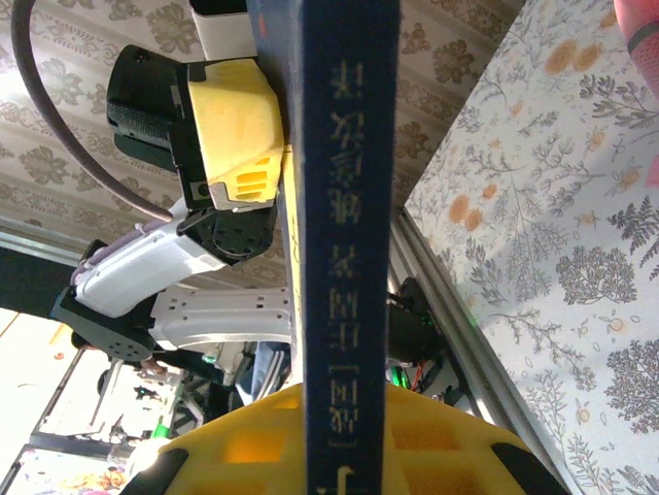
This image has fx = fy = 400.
Which of these is closer to the viewer: the surface at x=129, y=407 or the surface at x=89, y=200?
Answer: surface at x=89, y=200
dist the surface at x=129, y=407 to the surface at x=193, y=330? Answer in inches. Leave out the unit.
Answer: 135.0
Need depth of the surface at x=555, y=86 from the camera. Answer in inches. Leave out the unit.
Answer: 17.2
Estimate the distance from the camera to the surface at x=223, y=477. Answer in inches. Leave out the unit.
Answer: 2.3
What's nearer the camera in this picture, the surface at x=193, y=330 or the surface at x=91, y=17?
Answer: surface at x=193, y=330
